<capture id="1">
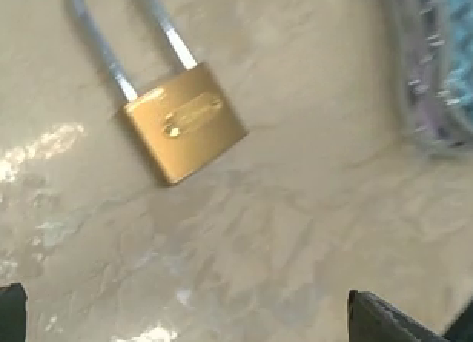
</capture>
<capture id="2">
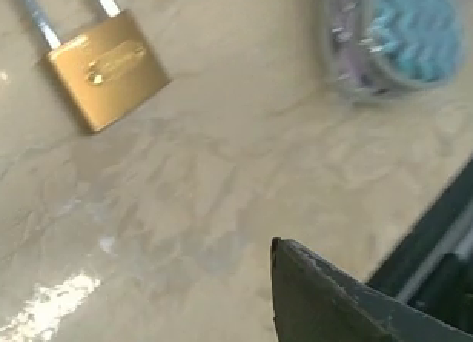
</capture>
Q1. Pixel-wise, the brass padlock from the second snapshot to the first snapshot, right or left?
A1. right

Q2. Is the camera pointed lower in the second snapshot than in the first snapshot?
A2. yes

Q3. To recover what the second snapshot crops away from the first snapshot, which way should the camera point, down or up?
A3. up

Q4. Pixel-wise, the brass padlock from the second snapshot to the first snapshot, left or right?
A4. right

